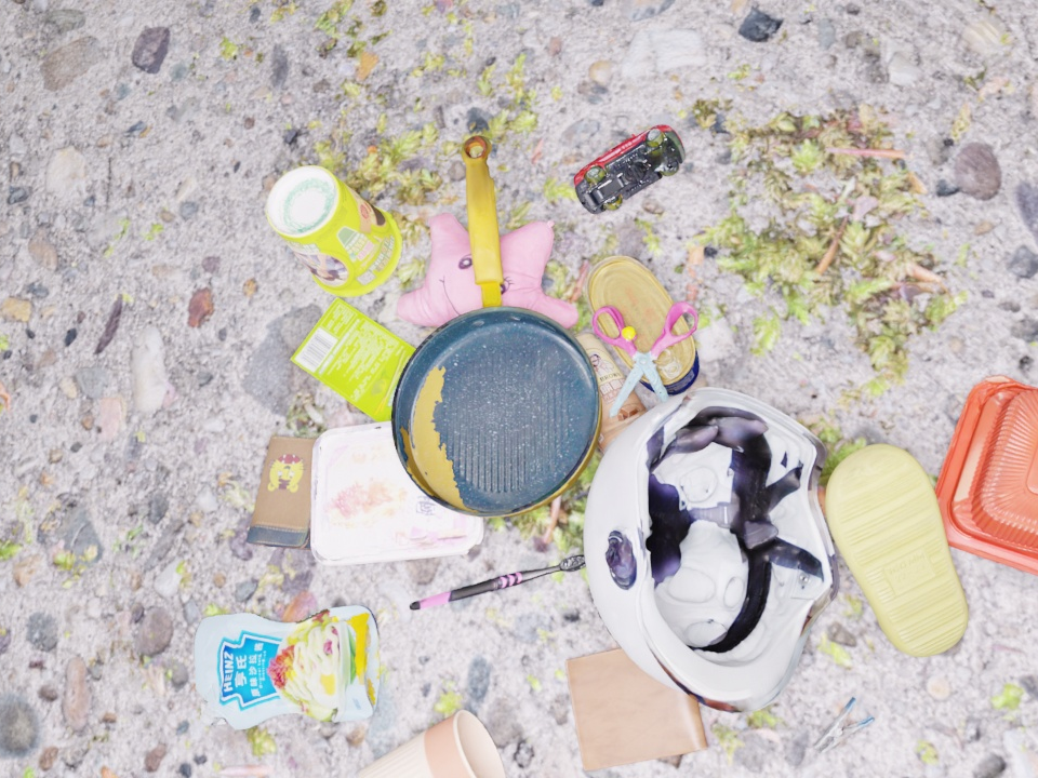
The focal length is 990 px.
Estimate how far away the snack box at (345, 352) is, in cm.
103.7
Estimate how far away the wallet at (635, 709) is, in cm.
88.9
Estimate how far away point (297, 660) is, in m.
0.94
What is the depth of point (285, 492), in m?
1.00
